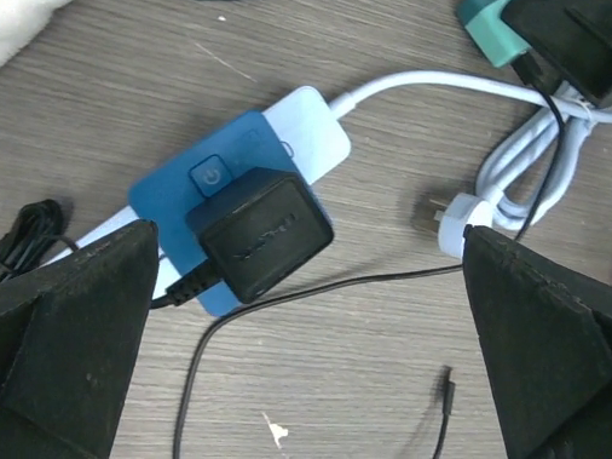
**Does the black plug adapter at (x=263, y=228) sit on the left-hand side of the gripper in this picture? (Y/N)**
Y.

